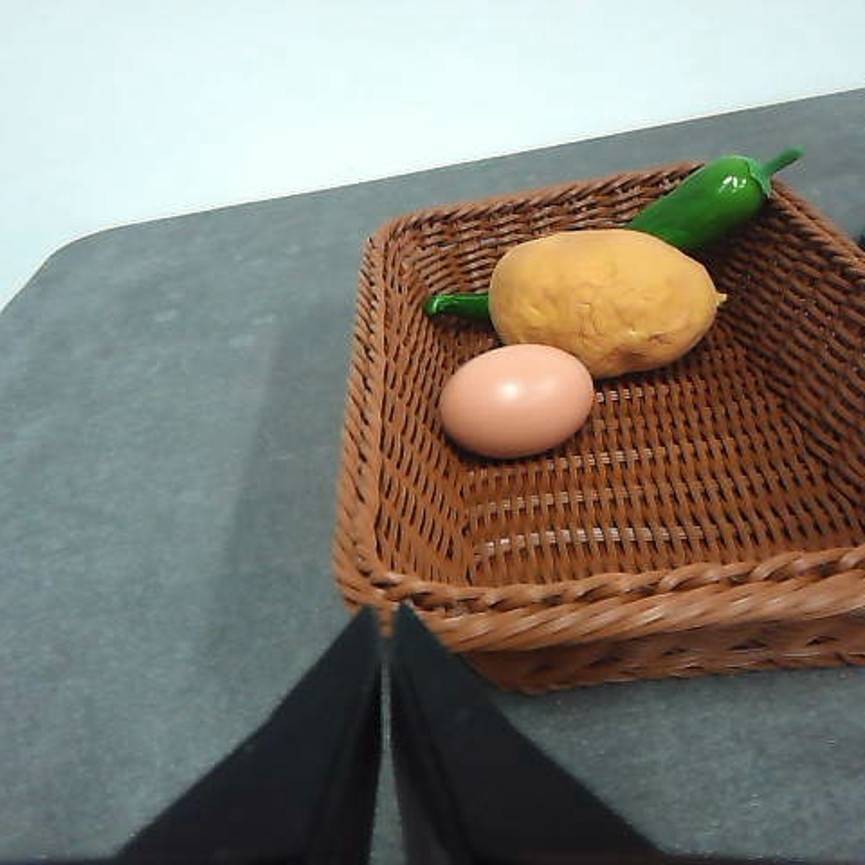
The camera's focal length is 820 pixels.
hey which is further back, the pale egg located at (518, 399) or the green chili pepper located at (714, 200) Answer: the green chili pepper
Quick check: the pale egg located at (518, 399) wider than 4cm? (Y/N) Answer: Y
